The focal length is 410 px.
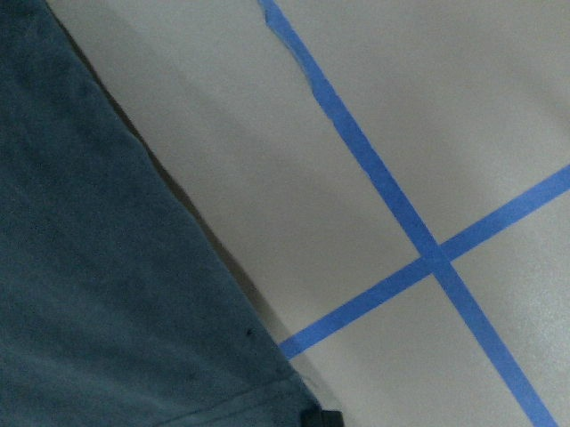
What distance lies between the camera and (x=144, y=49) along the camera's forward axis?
20.9 cm

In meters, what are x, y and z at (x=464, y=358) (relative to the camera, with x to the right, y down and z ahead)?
(0.089, 0.073, 0.206)

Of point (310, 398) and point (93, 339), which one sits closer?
point (310, 398)

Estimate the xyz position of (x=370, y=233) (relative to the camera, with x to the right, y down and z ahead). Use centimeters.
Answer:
(4.2, 1.1, 20.5)

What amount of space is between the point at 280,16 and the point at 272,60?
0.068 ft

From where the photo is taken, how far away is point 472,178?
0.197 meters

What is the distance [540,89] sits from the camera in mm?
190

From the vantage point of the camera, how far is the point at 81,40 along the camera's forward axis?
212 mm

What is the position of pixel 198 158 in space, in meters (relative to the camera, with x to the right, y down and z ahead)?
(-0.045, -0.027, 0.211)

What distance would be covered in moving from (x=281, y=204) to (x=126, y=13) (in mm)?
125

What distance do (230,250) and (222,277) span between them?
1.8cm

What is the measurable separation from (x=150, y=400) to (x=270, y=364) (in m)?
0.065

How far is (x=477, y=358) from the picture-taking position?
20.5 cm

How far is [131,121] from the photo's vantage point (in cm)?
21.4

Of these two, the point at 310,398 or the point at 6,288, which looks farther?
the point at 6,288

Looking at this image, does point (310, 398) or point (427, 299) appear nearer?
point (310, 398)

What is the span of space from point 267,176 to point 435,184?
3.24 inches

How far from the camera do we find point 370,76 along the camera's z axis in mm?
198

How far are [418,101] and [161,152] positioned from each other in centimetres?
13.0

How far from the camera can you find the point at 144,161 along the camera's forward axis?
0.686 ft

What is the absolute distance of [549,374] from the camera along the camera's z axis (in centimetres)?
20.2
